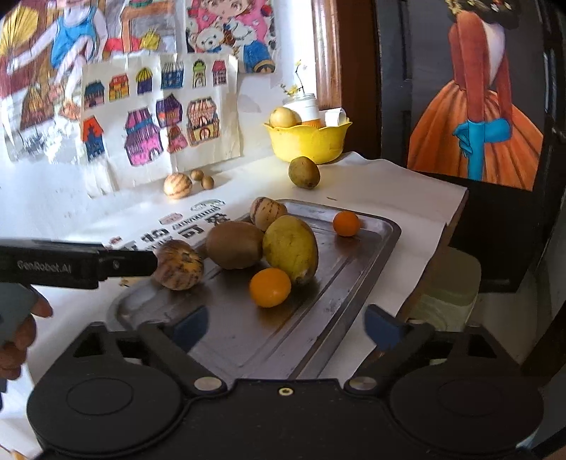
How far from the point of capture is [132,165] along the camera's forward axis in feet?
1.386

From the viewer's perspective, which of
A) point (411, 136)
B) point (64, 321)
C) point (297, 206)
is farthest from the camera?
point (411, 136)

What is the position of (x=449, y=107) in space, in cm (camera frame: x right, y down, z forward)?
(53.0, -44.3, 65.6)

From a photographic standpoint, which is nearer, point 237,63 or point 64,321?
point 64,321

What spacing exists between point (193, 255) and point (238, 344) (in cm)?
9.8

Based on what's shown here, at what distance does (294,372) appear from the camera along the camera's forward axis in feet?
0.545

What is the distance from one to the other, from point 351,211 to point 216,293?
0.204m

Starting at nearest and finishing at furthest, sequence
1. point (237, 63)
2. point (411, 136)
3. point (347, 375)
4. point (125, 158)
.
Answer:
point (347, 375) < point (125, 158) < point (237, 63) < point (411, 136)

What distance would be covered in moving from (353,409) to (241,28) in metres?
0.688

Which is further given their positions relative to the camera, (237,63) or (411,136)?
(411,136)

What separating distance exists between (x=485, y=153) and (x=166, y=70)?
38.49 inches

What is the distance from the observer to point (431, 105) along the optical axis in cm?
67.2

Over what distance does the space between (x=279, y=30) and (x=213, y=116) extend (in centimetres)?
31.7

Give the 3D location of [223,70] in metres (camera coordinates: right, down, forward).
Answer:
(-0.137, -0.381, 0.481)

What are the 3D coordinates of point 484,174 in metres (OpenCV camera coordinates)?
(0.716, -0.249, 0.732)

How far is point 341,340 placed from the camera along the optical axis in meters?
0.172

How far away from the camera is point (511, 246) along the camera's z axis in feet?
2.740

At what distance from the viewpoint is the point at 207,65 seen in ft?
1.468

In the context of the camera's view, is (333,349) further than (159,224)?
No

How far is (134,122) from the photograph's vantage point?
39.4 cm

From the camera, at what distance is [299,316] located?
213 mm

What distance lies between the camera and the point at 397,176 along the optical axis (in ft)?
1.655

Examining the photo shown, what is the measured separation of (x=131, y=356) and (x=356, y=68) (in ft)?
2.565
